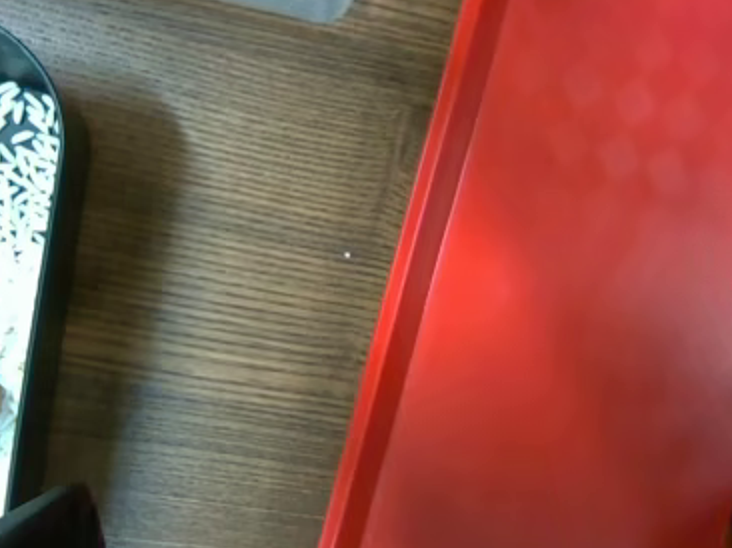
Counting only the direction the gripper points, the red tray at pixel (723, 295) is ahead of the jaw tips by 12 cm.
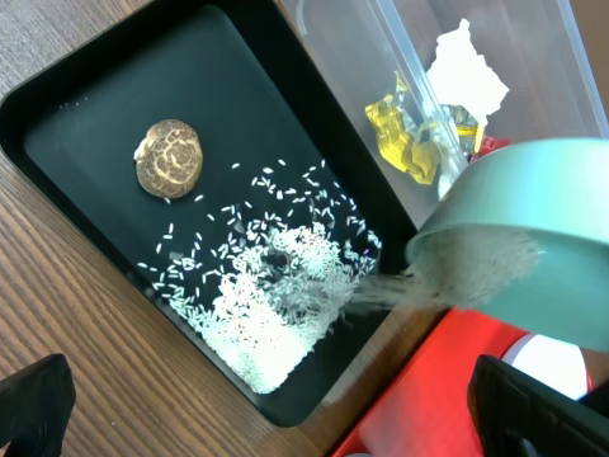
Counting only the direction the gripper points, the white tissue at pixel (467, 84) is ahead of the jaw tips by 31 cm.
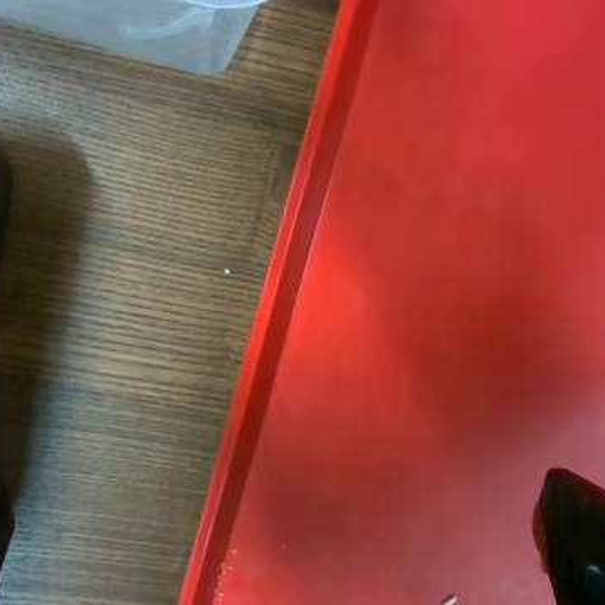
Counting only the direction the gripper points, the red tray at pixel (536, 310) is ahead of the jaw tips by 12 cm.
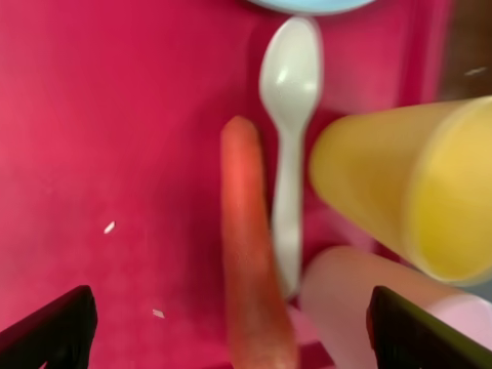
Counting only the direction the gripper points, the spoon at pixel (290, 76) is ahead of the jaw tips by 11 cm.
